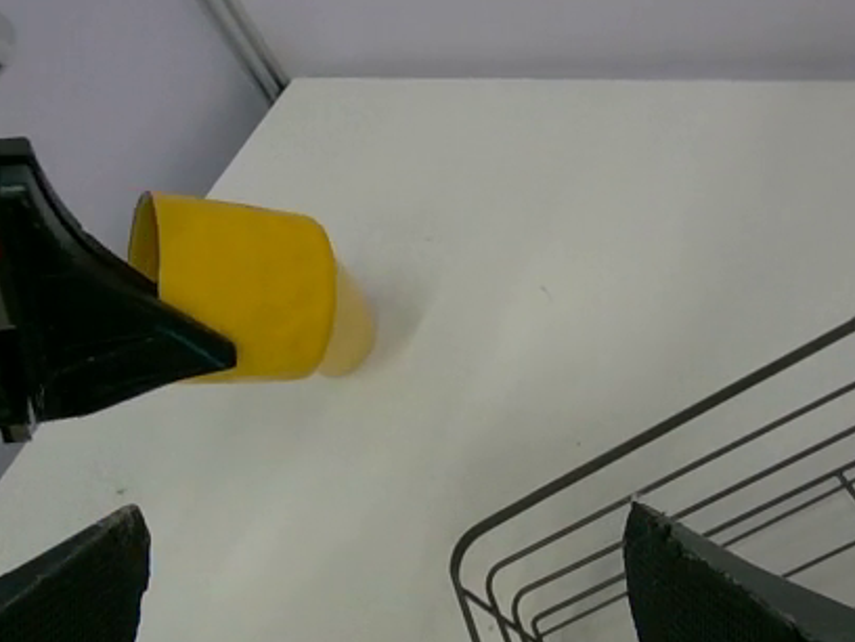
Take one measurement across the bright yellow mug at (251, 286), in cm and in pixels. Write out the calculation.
Physical span ~ 7.7 cm
Edge pixels: (251, 208), (251, 378)
Span in pixels = 378 - 208 = 170 px
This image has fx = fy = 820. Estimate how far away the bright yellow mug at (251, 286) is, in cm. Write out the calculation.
Depth = focal length * physical span / span in pixels = 820 * 7.7 / 170 = 37.1 cm
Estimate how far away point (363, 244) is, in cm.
76.0
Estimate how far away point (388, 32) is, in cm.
85.8
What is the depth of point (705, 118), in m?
0.666
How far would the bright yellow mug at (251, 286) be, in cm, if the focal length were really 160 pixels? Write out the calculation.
Depth = focal length * physical span / span in pixels = 160 * 7.7 / 170 = 7.2 cm
